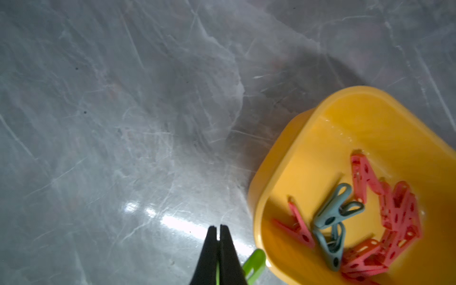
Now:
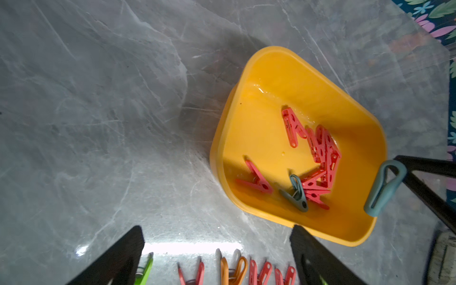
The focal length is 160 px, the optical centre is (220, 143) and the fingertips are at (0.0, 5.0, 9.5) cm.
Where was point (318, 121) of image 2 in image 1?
[401, 176]
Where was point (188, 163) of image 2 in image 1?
[225, 189]
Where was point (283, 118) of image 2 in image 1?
[352, 166]
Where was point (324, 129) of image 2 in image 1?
[409, 193]
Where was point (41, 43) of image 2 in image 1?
[122, 55]
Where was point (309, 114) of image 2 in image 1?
[391, 165]
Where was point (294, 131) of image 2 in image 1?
[364, 184]
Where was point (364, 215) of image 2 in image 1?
out of view
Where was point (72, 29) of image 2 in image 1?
[147, 43]
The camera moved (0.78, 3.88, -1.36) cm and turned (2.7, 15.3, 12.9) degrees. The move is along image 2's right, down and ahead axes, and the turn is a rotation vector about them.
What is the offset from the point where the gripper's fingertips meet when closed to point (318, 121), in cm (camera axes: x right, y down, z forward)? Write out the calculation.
Same point in image 1: (401, 176)
Lens distortion: small, but non-square pixels can throw off triangulation
Depth ≈ 25.7 cm
Right of the camera ≈ 15.7 cm
Down from the camera ≈ -3.3 cm
Offset = (right, down, depth) − fingertips = (15.7, -3.3, 25.7) − (0.0, 5.0, 9.5) = (15.7, -8.3, 16.2) cm
Is that point where the fingertips would close? no
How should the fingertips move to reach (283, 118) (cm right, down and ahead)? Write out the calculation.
Same point in image 1: (352, 166)
Lens distortion: small, but non-square pixels can throw off triangulation
Depth ≈ 24.2 cm
Right of the camera ≈ 9.6 cm
Down from the camera ≈ -3.5 cm
Offset = (right, down, depth) − fingertips = (9.6, -3.5, 24.2) − (0.0, 5.0, 9.5) = (9.6, -8.5, 14.7) cm
Is that point where the fingertips would close? no
